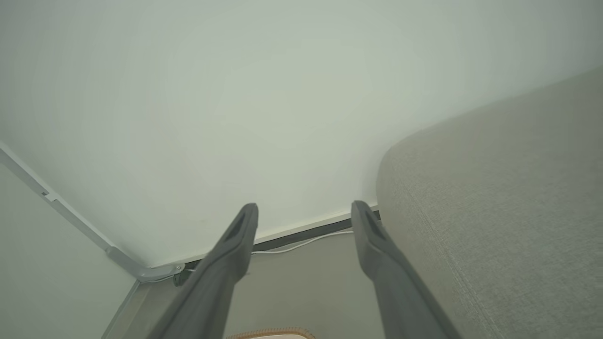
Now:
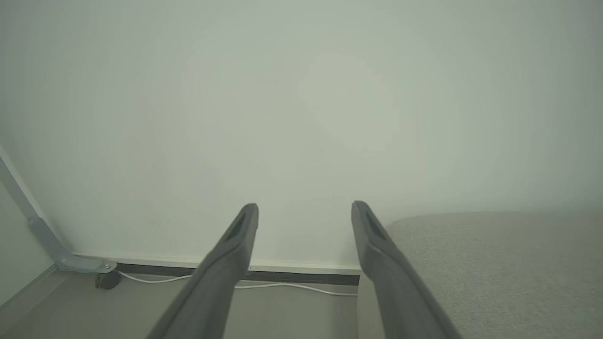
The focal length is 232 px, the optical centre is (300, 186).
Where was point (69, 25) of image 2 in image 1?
[82, 83]
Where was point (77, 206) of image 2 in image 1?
[139, 227]
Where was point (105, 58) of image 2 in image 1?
[119, 99]
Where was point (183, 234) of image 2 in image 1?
[228, 221]
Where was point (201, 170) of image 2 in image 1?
[224, 163]
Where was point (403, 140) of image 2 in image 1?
[378, 77]
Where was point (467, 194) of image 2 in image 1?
[452, 104]
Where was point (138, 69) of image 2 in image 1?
[147, 98]
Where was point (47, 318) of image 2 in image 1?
[148, 321]
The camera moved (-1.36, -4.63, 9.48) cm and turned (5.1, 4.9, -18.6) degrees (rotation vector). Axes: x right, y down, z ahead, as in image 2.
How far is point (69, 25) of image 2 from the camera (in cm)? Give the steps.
In image 1: (82, 83)
Lens distortion: too large to triangulate
Estimated depth ≈ 43.6 cm
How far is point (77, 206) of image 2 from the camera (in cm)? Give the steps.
In image 1: (139, 227)
Lens distortion: too large to triangulate
Estimated depth ≈ 66.6 cm
